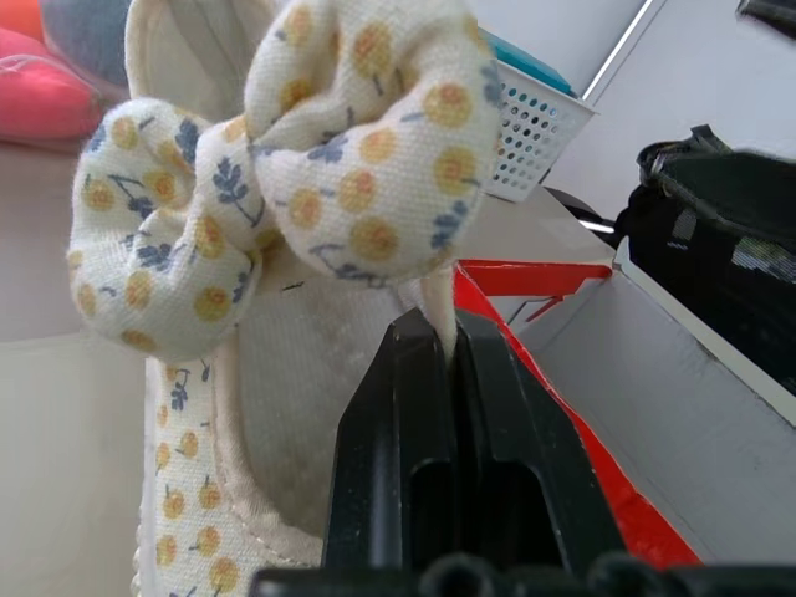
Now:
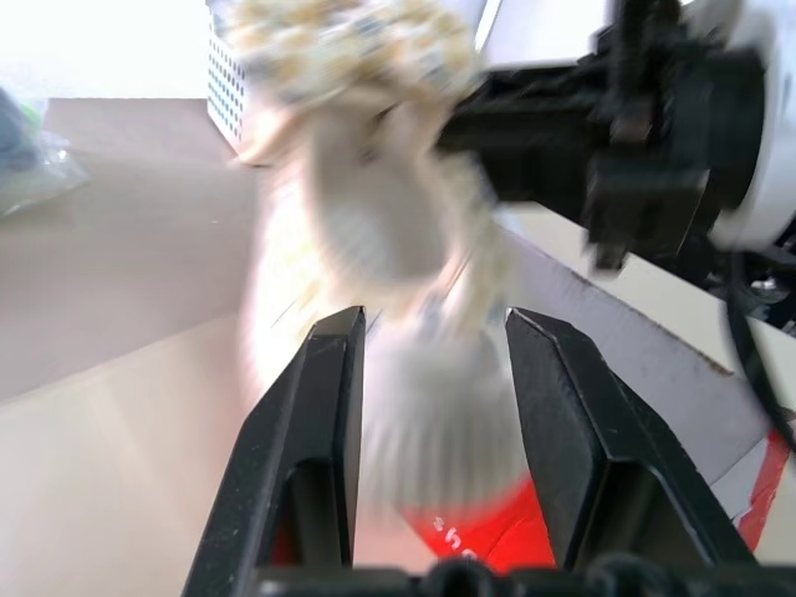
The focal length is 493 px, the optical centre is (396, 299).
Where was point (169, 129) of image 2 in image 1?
hidden
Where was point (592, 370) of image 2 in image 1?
on the gripper
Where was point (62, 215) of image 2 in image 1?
hidden
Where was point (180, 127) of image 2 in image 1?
hidden
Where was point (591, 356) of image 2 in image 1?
on the gripper
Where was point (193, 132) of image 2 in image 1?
hidden
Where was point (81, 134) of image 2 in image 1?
hidden
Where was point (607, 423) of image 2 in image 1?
on the gripper
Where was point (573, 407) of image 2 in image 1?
on the gripper
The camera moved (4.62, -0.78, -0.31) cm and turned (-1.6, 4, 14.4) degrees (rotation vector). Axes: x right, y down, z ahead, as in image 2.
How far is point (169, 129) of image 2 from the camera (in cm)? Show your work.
Match in image 1: hidden, so can't triangulate
Estimated depth ≈ 49.4 cm
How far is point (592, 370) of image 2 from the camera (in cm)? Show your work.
Match in image 1: it moves with the camera, so can't triangulate
Estimated depth ≈ 7.2 cm
